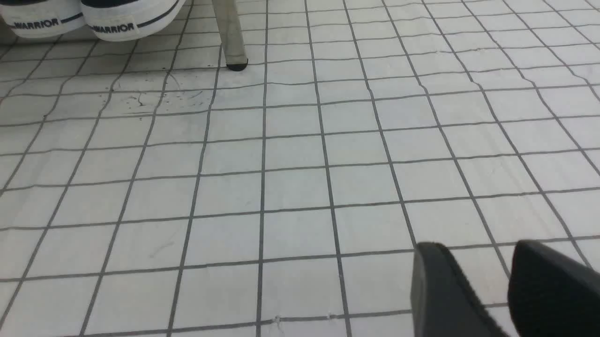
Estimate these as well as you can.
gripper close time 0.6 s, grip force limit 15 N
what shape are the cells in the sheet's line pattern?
roughly square
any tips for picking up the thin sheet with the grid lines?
Pinch it at an edge and lift slowly so it doesn't bunch up or drag other things along.
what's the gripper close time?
0.6 s
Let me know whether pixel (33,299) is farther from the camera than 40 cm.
no
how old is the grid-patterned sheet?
Can't tell its age from a photo.
